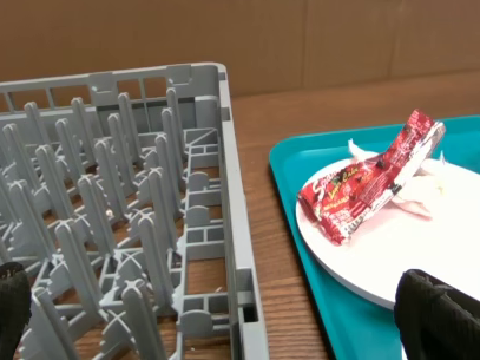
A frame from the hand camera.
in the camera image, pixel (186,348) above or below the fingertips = below
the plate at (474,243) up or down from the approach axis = down
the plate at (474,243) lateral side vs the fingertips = right
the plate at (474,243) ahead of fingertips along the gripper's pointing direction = 6.6 in
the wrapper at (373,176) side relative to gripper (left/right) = right
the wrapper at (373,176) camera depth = 12.7 in
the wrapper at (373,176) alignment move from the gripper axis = right 5.3 in / down 3.6 in
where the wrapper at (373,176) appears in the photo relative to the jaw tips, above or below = above
